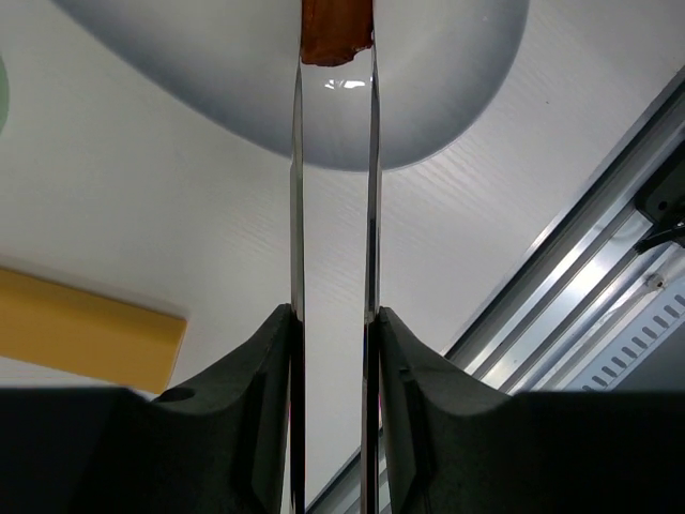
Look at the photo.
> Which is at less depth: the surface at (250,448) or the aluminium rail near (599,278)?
surface at (250,448)
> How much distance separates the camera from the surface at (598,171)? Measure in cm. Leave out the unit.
28.3
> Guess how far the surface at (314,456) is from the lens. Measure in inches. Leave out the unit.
14.0
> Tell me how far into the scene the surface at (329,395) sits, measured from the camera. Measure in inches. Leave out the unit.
13.0
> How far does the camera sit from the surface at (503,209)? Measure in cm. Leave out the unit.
28.5
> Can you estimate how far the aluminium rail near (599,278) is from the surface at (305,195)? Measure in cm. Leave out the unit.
23.0
